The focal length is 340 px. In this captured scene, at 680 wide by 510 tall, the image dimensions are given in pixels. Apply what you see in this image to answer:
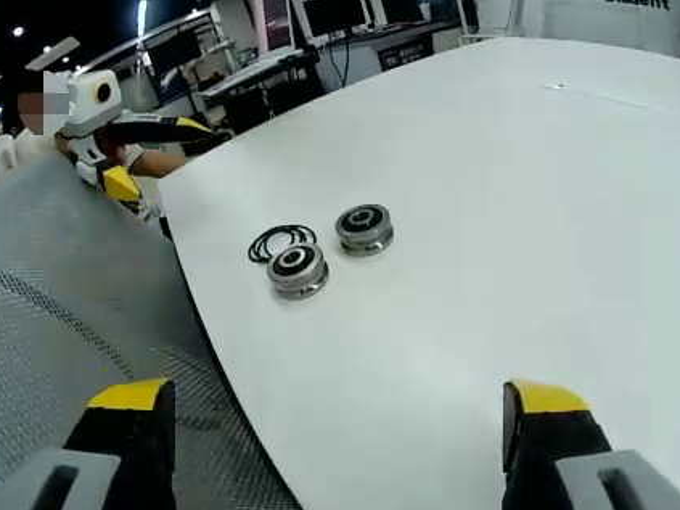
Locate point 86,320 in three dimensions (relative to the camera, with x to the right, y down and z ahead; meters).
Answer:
(-0.168, 0.048, 0.178)

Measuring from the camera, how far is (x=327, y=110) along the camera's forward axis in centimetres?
60.2

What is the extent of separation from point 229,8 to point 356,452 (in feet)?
18.45

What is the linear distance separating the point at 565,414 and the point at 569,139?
0.31 m

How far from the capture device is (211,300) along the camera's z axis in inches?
10.00

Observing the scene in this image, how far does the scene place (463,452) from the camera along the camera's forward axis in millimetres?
122

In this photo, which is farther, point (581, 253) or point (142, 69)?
point (142, 69)

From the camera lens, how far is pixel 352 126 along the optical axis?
0.48m

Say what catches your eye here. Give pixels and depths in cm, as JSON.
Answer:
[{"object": "wheels", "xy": [296, 269], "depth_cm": 22.3}]

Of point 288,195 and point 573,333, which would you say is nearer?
point 573,333

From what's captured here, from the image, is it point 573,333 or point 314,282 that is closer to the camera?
point 573,333

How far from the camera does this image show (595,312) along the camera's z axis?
0.15 meters

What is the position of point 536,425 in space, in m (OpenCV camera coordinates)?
(0.069, 0.062, 0.096)

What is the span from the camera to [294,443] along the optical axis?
5.85 inches

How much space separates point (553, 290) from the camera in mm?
168

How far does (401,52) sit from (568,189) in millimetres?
2245

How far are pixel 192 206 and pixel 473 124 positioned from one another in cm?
37.7

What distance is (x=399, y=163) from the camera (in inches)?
13.55
